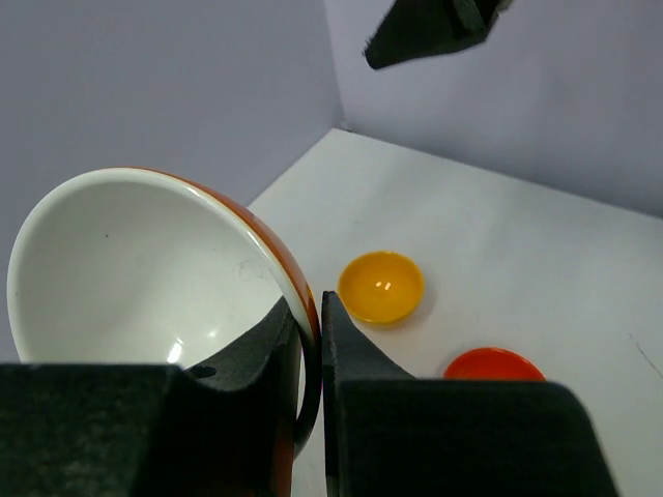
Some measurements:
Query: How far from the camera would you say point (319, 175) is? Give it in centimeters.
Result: Roughly 78.1 cm from the viewpoint.
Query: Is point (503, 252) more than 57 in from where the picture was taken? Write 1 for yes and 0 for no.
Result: 0
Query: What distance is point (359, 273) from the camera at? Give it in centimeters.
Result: 56.8 cm, roughly.
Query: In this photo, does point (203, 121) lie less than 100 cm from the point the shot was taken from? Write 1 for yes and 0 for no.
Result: 1
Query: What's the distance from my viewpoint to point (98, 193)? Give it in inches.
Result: 5.1 in or so.
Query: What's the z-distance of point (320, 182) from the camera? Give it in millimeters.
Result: 767 mm from the camera.
